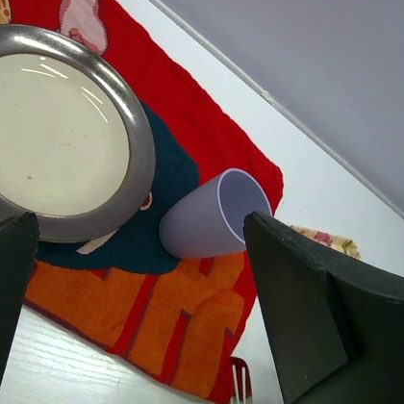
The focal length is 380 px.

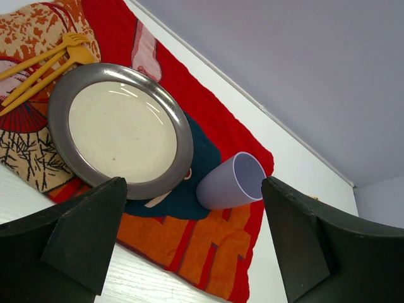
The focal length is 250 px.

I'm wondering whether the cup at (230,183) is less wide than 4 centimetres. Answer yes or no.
No

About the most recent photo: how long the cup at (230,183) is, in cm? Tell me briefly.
Somewhere around 11.7 centimetres.

